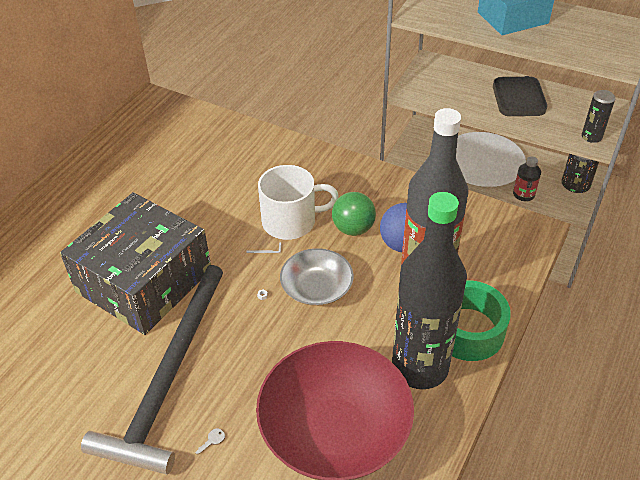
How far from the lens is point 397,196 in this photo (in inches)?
48.52

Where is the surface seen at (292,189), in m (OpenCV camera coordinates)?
(-0.043, -0.079, 1.205)

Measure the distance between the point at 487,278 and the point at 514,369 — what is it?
1057 mm

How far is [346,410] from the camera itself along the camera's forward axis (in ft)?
3.168

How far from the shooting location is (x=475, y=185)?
7.282 ft

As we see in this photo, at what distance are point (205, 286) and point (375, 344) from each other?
0.252 m

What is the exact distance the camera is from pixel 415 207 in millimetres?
967

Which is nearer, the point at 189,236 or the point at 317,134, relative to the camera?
the point at 189,236

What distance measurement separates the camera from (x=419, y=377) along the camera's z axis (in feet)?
3.181

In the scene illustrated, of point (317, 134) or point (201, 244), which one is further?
point (317, 134)

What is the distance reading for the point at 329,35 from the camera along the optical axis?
321.8cm

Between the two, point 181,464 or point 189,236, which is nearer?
point 181,464

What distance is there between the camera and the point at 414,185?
3.153ft

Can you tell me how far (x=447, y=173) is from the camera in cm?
93.0

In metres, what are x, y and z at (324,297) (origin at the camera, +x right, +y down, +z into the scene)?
(0.006, 0.082, 1.089)

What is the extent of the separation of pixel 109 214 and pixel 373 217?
383mm

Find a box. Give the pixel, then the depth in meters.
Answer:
(137, 261), 1.029 meters

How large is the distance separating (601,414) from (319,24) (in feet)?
6.628
